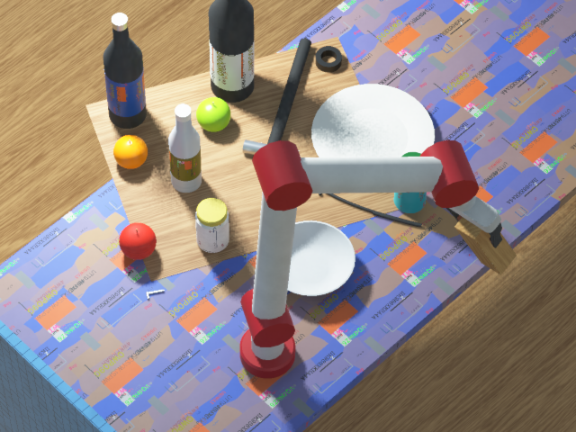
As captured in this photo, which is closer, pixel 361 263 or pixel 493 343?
pixel 361 263

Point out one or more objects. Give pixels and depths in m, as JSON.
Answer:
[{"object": "hammer", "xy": [285, 99], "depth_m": 4.314}, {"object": "bowl", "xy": [319, 258], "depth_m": 4.134}]

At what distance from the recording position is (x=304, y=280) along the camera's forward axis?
410.7 cm

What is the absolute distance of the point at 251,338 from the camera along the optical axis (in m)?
3.96

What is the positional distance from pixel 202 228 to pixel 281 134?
1.015 ft

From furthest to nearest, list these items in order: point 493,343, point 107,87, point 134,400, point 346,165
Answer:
1. point 493,343
2. point 107,87
3. point 134,400
4. point 346,165

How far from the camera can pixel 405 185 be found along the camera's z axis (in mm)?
3599

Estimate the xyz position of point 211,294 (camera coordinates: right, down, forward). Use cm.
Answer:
(-14.6, 14.9, 409.2)

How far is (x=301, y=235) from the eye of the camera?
4.14 metres

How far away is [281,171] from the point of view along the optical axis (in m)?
3.50

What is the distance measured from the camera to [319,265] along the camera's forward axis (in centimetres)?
412.5

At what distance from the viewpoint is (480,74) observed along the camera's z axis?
172.71 inches

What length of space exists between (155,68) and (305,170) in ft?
6.32

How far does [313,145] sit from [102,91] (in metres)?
1.21

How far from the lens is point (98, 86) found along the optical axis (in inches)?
211.00

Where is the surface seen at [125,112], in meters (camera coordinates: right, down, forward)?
(-0.320, -0.203, 4.257)

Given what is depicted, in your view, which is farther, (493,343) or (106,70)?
(493,343)

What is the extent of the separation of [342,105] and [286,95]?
114mm
